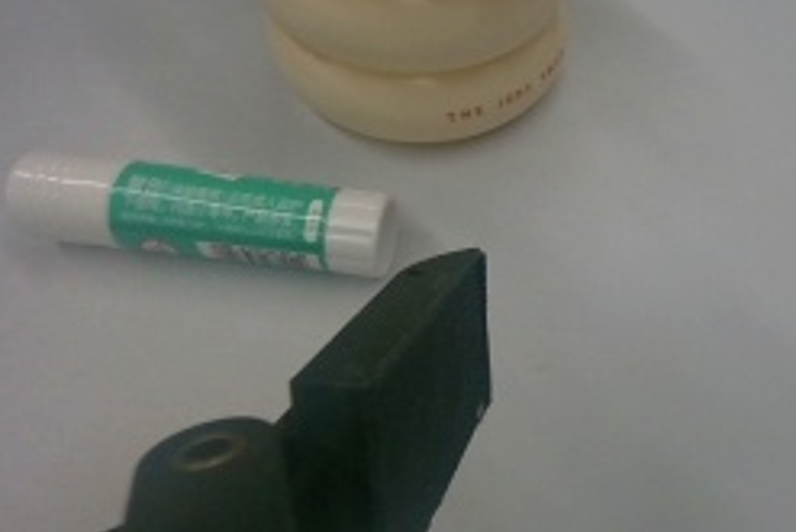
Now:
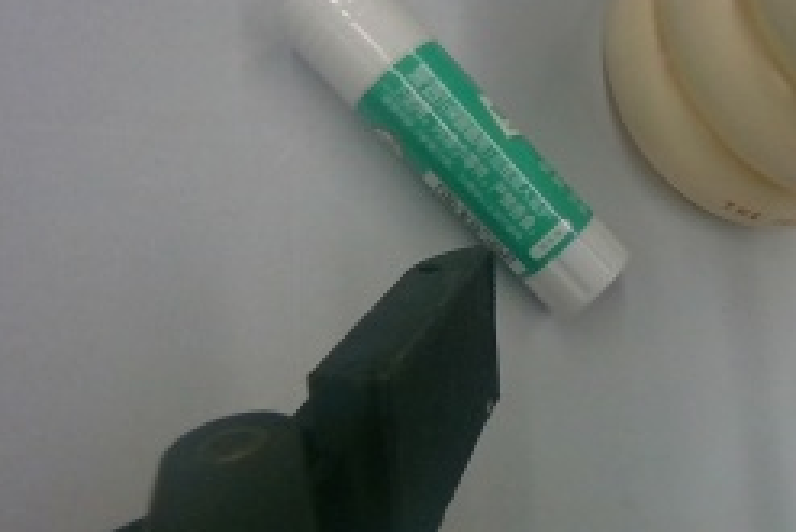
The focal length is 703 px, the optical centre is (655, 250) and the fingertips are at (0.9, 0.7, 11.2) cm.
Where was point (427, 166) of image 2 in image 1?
[191, 240]
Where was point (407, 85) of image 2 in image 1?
[132, 191]
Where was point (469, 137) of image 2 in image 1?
[201, 195]
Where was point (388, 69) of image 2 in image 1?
[110, 191]
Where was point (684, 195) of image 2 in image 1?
[423, 140]
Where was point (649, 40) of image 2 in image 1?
[298, 52]
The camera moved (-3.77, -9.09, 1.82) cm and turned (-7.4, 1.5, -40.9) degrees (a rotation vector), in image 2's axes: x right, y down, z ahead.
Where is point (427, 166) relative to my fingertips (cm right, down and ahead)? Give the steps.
Match in image 1: (191, 240)
Lens distortion: small
Without the rotation = (191, 240) rotated by (7.4, -1.5, 40.9) degrees = (306, -172)
Parallax in y = -172 - 166 = -338 px
Pixels from centre = -172 - 250 = -422 px
Depth = (focal length · move down - pixels from centre · move ahead) / parallax = (703 · (-9.09) - (-422) · 1.82) / (-338) = (-6390.27 - (-768.04)) / (-338) = -5622.23 / (-338) = 16.6 cm
Right of the camera = (x - centre x) · depth / focal length = (427 - 655) · 16.6 / 703 = -5.4 cm
Down from the camera = (y - centre y) · depth / focal length = (166 - 250) · 16.6 / 703 = -2.0 cm
Offset = (right, down, depth) - fingertips = (-5.4, -2.0, 16.6) - (0.9, 0.7, 11.2) = (-6.3, -2.7, 5.4) cm
Between the fingers? no
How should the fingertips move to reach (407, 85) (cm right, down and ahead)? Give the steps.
Match in image 1: (132, 191)
Lens distortion: small
Without the rotation = (132, 191) rotated by (7.4, -1.5, 40.9) degrees = (287, -259)
Parallax in y = -259 - 85 = -344 px
Pixels from centre = -259 - 250 = -509 px
Depth = (focal length · move down - pixels from centre · move ahead) / parallax = (703 · (-9.09) - (-509) · 1.82) / (-344) = (-6390.27 - (-926.38)) / (-344) = -5463.89 / (-344) = 15.9 cm
Right of the camera = (x - centre x) · depth / focal length = (407 - 655) · 15.9 / 703 = -5.6 cm
Down from the camera = (y - centre y) · depth / focal length = (85 - 250) · 15.9 / 703 = -3.7 cm
Offset = (right, down, depth) - fingertips = (-5.6, -3.7, 15.9) - (0.9, 0.7, 11.2) = (-6.5, -4.4, 4.7) cm
Between the fingers? no
